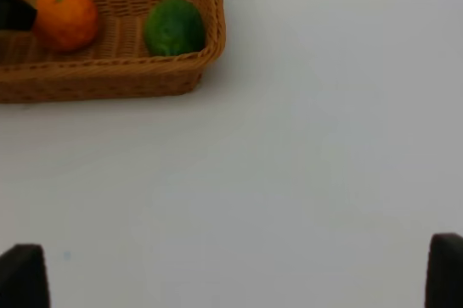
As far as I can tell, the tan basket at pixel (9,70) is 18.8 inches from the camera.
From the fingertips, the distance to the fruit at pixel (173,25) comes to 16.5 inches.
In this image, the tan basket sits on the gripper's left.
